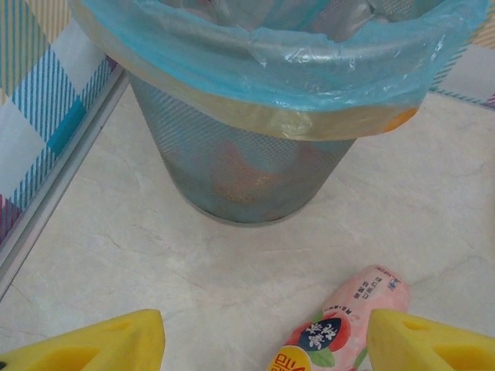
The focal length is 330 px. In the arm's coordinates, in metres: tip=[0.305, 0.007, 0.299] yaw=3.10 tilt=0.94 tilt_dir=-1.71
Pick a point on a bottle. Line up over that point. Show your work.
Bottle: pixel (319, 359)
Going straight down, the gripper lands at: (227, 359)
Error right in the picture ≈ 0.078 m
Error up in the picture ≈ -0.003 m
Picture right, in the arm's axes = (cos(yaw), sin(yaw)) = (cos(3.10), sin(3.10)) = (-0.999, 0.042)
Picture up, in the arm's axes = (-sin(yaw), cos(yaw)) = (-0.042, -0.999)
Move = error right × picture right + error up × picture up = 0.078 × (-0.999, 0.042) + (-0.003) × (-0.042, -0.999) = (-0.078, 0.006) m
Target = tip + move = (0.305, 0.007) + (-0.078, 0.006) = (0.227, 0.013) m
Distance to move = √((-0.078)² + 0.006²) = 0.078 m
Lined up already (within 0.02 m)? 0.078 ≥ 0.02, so no
